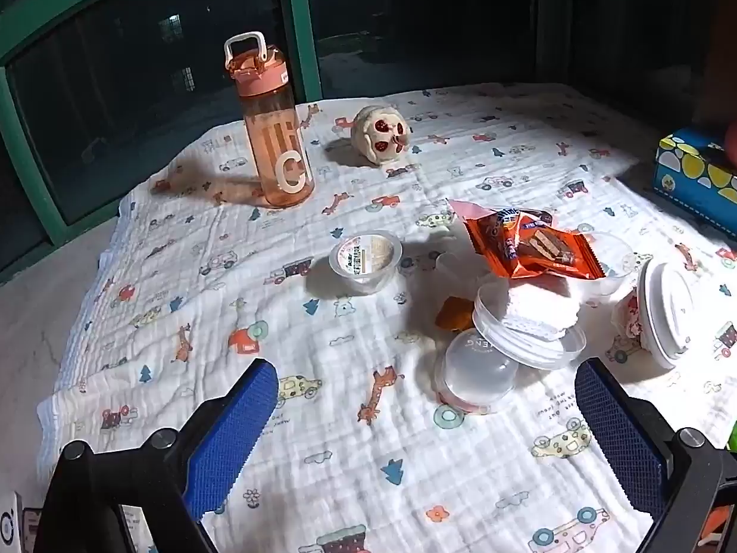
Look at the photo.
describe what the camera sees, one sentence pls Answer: A gripper with blue pads is over a surface covered by a white printed cloth, with a bottle, a pile of plastic containers and wrappers, and a few other items on it.
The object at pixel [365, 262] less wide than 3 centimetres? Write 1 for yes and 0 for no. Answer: 0
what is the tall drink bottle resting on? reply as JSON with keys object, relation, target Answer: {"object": "drink bottle", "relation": "on", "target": "patterned cloth"}
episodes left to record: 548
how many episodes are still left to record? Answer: There are 548 episodes left to record.
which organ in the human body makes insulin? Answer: The pancreas
